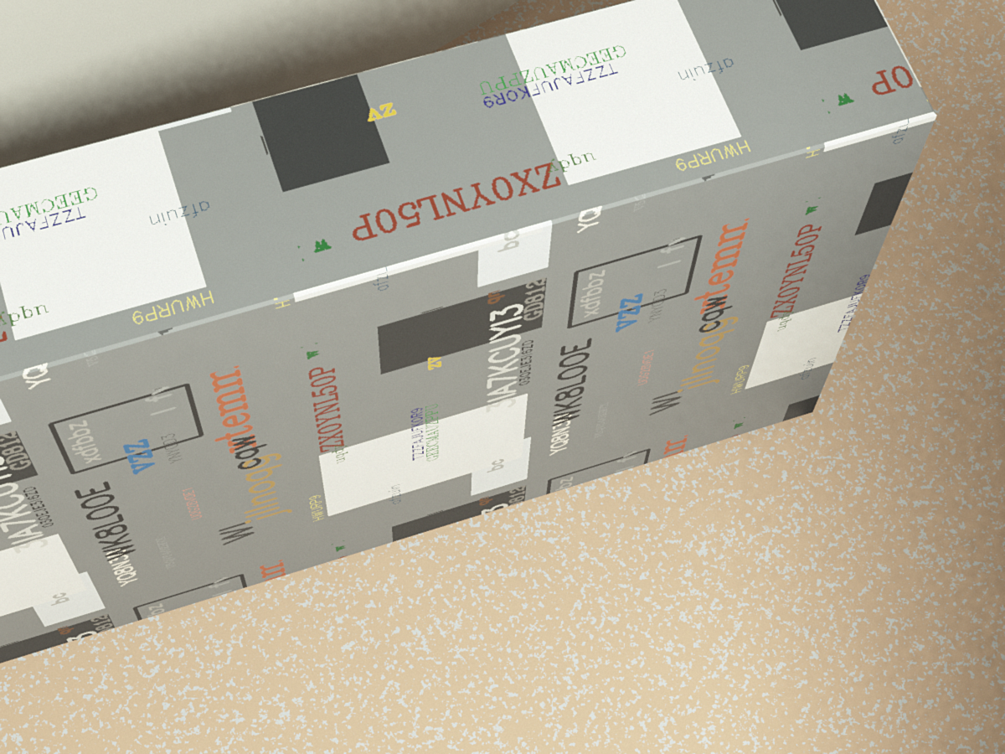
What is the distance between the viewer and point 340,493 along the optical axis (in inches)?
21.48

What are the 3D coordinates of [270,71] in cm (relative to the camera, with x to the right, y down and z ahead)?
(-7.7, -10.2, 62.3)

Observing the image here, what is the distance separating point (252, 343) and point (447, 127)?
0.071 metres

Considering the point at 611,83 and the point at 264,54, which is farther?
the point at 264,54

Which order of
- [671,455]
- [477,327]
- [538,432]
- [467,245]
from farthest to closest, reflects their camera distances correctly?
[671,455], [538,432], [477,327], [467,245]

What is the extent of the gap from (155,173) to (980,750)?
307 millimetres

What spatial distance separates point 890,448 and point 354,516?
0.181m

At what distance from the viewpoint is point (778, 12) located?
0.473 metres

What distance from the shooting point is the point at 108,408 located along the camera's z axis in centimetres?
45.2

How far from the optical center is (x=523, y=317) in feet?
1.586

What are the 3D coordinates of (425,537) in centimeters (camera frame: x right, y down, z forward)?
(-2.4, 5.1, 59.6)

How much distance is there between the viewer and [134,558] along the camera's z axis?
0.537 meters

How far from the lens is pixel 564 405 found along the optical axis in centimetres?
54.4

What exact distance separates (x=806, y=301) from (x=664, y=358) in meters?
0.044

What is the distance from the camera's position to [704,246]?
1.584ft

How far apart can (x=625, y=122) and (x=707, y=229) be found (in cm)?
3.7

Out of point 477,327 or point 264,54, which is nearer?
point 477,327

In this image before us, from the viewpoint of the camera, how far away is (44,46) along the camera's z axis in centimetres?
53.9

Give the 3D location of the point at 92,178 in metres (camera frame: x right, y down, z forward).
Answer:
(-0.098, -0.048, 0.446)

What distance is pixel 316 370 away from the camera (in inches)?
18.55

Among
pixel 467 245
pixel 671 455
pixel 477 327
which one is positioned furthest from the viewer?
pixel 671 455

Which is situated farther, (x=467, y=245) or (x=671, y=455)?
(x=671, y=455)

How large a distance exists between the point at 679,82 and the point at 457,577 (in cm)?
19.6
